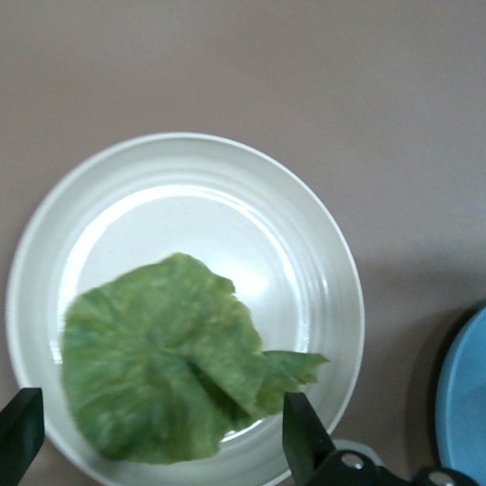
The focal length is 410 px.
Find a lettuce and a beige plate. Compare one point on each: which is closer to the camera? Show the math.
Lettuce: at (159, 363), depth ≈ 21.6 cm
Beige plate: at (166, 188), depth ≈ 24.4 cm
Comparison: 21.6 < 24.4
Closer: lettuce
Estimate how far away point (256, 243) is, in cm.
25.3
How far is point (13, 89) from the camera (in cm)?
24.0
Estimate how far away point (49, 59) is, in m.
0.250
